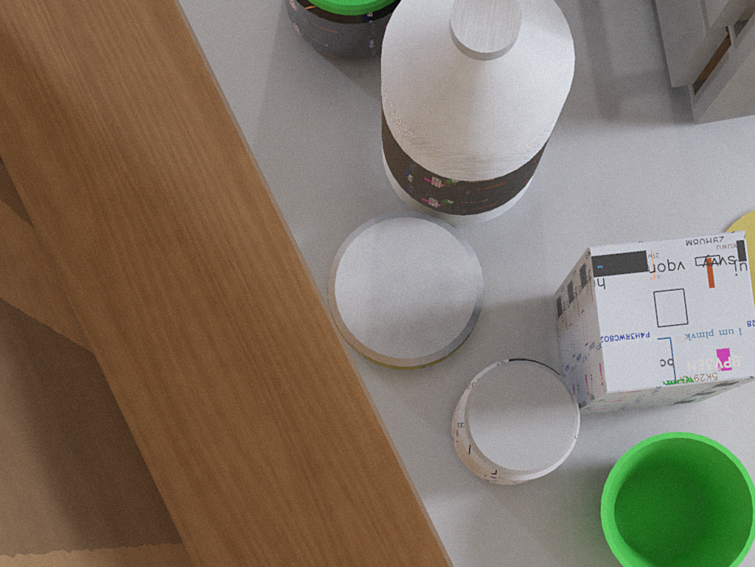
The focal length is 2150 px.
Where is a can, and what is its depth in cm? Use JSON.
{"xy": [405, 290], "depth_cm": 116.5}
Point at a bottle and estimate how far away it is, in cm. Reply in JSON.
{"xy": [470, 101], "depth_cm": 94.3}
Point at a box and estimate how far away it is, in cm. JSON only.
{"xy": [657, 322], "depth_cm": 99.3}
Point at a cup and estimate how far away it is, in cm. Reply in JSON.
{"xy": [679, 504], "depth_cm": 118.2}
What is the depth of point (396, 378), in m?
1.194
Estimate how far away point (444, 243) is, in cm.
116.8
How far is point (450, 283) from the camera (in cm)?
116.5
